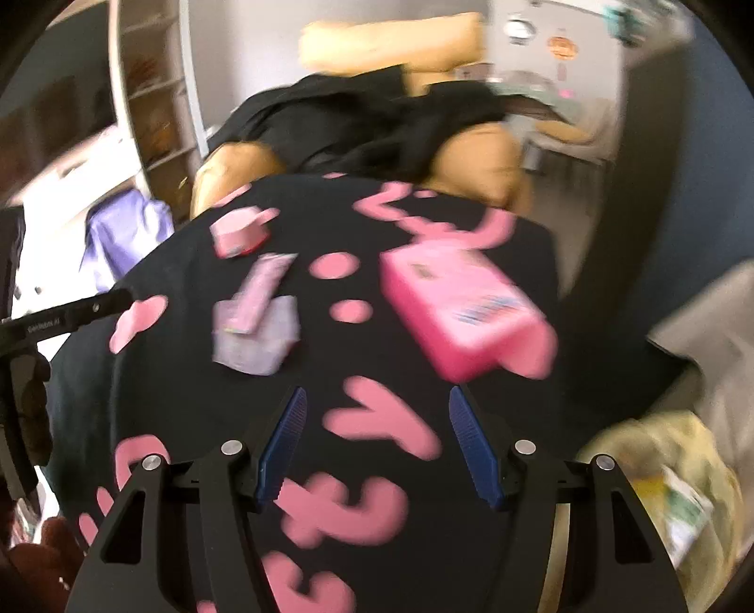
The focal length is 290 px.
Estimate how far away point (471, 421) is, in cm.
8.9
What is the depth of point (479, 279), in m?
0.212
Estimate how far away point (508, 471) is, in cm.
6.6
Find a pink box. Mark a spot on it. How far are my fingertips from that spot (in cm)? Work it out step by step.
Where the fingertips would meet: at (380, 397), depth ≈ 12.9 cm
Pink box: at (472, 322), depth ≈ 18.4 cm
Ahead = object depth − fingertip depth = 18.4 − 12.9 = 5.5 cm
Right of the fingertips ≈ 6.1 cm
Down from the fingertips ≈ -3.3 cm
Distance = √(ahead² + right² + down²) = √(5.5² + 6.1² + (-3.3)²) = 8.9 cm
